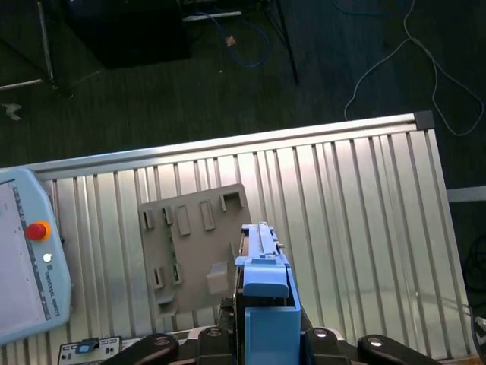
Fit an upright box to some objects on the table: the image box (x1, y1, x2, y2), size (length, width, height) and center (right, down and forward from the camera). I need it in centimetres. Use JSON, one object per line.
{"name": "gray plastic tray", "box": [139, 184, 251, 316], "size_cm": [21.4, 20.8, 14.7], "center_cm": [-8.0, 12.2, 50.8]}

